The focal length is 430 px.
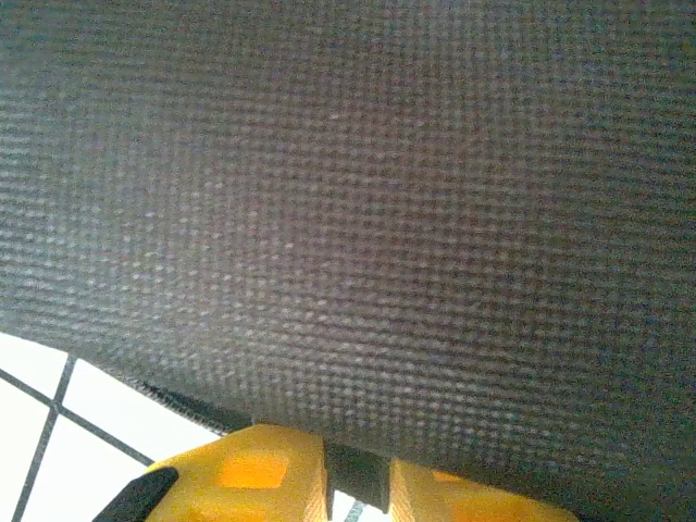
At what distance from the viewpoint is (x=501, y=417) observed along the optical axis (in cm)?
5.4

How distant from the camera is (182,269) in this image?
0.191ft

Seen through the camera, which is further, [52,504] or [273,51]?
[52,504]

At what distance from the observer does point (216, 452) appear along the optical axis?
0.070m

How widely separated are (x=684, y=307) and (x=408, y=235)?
0.112ft

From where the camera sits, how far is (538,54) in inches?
2.25

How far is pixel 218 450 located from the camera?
2.78 inches

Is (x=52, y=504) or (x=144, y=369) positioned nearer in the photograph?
(x=144, y=369)

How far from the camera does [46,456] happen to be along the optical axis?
0.143 metres

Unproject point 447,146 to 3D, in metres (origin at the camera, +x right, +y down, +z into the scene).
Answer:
(0.013, -0.015, 0.055)

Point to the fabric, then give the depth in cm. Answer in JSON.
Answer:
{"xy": [359, 196], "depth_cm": 5.5}

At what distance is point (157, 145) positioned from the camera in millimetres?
59

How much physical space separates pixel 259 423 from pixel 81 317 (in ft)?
0.116

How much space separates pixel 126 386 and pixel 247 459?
8.0 cm

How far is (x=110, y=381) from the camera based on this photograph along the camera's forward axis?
134 mm

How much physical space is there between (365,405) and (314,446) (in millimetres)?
20

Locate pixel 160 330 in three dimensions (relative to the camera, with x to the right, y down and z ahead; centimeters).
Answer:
(-2.6, 0.9, 5.9)

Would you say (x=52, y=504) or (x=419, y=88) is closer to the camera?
(x=419, y=88)
